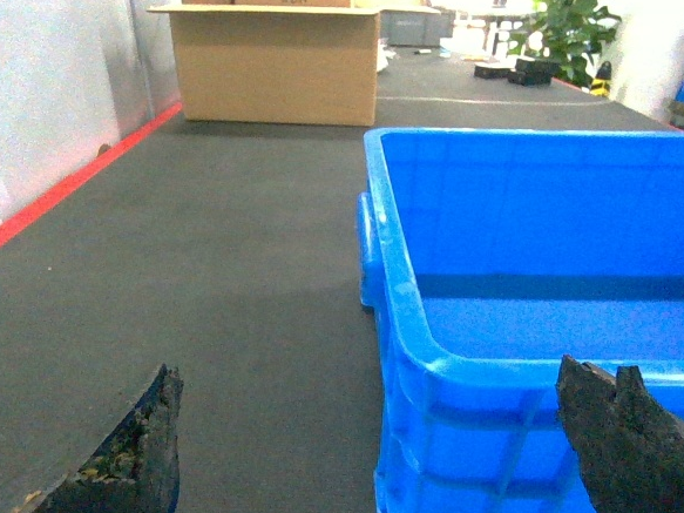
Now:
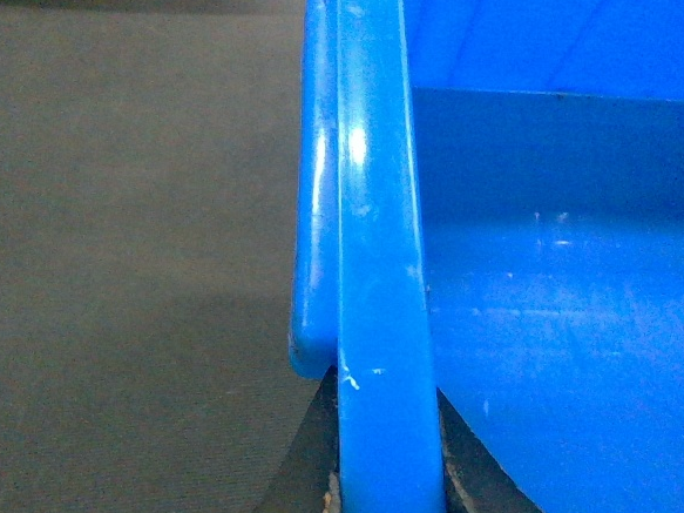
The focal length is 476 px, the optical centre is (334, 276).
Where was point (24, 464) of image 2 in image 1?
[262, 349]
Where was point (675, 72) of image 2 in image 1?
out of view
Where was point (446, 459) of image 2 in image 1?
on the gripper
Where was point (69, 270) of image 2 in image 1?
[275, 259]
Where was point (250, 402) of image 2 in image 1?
hidden
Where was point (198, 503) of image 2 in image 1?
hidden
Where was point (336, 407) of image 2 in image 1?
on the gripper
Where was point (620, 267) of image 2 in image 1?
out of view
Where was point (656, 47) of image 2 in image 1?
out of view
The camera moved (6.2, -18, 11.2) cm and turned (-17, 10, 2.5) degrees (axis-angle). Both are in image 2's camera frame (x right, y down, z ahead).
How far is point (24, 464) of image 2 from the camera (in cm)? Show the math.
Match in image 1: (262, 349)
Lens distortion: small
Corrected for the turn = (262, 349) rotated by (17, -10, -2.5) degrees = (174, 212)
Shift in y = 212 - 464 = -252 px
Pixels from centre = 212 - 276 = -64 px
Depth = (focal length * move down - pixels from centre * move ahead) / shift = (476 * (-18) - (-64) * 11.2) / (-252) = (-8568 - (-716.8)) / (-252) = -7851.2 / (-252) = 31.2 cm
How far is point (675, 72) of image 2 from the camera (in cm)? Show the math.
Match in image 1: out of view, so can't triangulate
Depth: about 28.5 cm
